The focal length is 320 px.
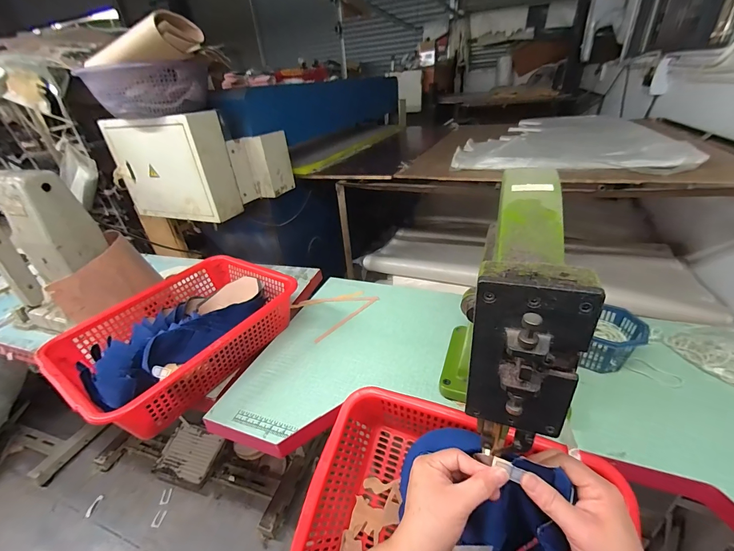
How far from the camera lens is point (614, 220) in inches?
79.53

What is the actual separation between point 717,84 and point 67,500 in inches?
128.13

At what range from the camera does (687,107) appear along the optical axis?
5.760ft

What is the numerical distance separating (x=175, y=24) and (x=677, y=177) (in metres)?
1.549

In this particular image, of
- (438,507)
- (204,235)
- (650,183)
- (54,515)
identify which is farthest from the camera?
(204,235)

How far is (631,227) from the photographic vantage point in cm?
198.4

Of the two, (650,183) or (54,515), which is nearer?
(650,183)

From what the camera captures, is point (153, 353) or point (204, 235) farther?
point (204, 235)

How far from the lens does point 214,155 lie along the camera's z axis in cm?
116.4

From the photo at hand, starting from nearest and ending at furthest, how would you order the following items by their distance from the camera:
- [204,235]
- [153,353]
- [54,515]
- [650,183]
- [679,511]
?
[153,353], [679,511], [650,183], [54,515], [204,235]

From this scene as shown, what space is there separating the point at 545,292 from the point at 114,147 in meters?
1.580

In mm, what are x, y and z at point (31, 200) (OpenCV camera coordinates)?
(-632, -142, 611)

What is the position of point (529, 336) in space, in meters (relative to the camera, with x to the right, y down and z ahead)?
(0.110, 0.042, 0.219)

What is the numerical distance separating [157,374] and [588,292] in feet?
2.015

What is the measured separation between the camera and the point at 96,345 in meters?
0.652

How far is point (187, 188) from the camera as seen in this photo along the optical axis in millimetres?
1203

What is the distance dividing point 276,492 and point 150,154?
125.3cm

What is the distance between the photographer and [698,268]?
1465mm

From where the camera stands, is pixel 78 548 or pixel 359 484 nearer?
pixel 359 484

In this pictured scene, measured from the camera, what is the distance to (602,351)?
1.843 ft

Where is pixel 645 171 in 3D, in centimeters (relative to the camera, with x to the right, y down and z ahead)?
(90.5, -34.0, 105.6)

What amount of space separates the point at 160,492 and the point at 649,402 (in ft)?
4.727

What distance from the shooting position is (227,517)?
106.4cm
